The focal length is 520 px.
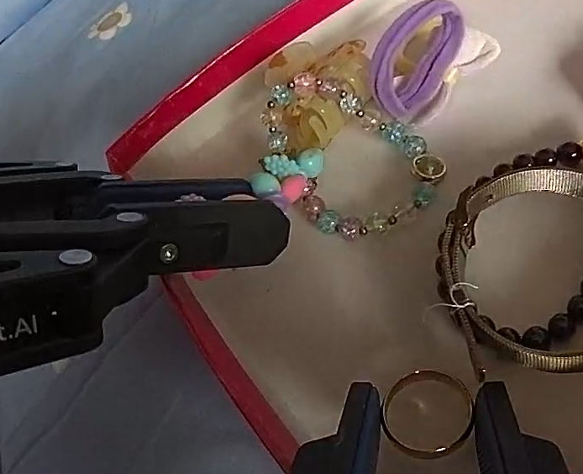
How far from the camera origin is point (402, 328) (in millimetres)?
139

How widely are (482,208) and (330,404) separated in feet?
0.23

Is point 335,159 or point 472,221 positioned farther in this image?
point 335,159

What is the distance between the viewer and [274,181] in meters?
0.17

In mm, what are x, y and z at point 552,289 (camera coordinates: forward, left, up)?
(126, -70, -14)

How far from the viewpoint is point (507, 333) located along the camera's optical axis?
0.12 metres

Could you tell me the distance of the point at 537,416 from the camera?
0.11 metres

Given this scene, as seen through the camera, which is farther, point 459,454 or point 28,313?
point 459,454

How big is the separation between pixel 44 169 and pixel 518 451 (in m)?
0.16

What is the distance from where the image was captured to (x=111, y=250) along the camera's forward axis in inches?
4.43

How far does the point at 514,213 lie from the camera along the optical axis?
14.4cm

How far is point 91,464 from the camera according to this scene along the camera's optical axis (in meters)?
0.16

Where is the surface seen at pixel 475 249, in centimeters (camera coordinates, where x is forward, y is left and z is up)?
(14.2, -5.3, -0.3)

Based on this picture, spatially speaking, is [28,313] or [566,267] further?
[566,267]

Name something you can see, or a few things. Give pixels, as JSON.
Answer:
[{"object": "gold ring", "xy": [429, 450]}]

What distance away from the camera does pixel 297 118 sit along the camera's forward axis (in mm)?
177

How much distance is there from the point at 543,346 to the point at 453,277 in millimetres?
29

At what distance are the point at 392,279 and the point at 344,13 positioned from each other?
138 millimetres
